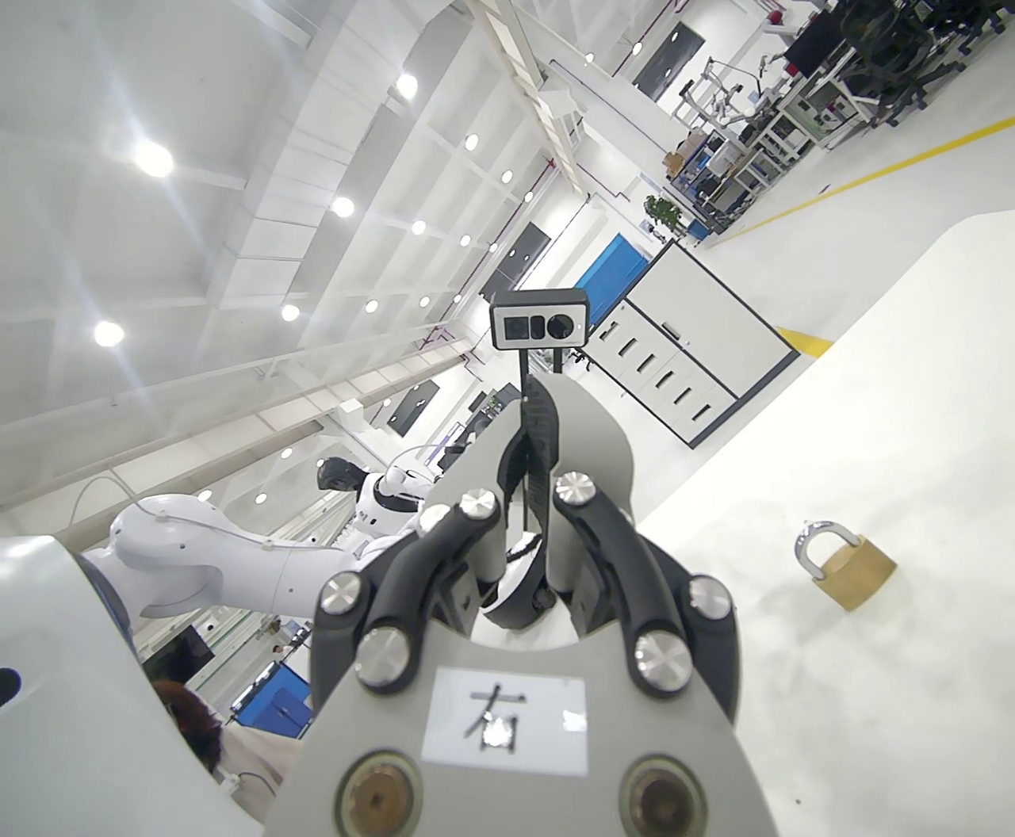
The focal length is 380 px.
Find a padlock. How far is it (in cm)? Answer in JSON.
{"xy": [844, 567], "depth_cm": 22.9}
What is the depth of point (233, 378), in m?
4.243
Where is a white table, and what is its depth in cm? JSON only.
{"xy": [911, 395], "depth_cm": 30.1}
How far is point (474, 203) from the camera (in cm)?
568.4
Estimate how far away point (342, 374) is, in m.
5.746
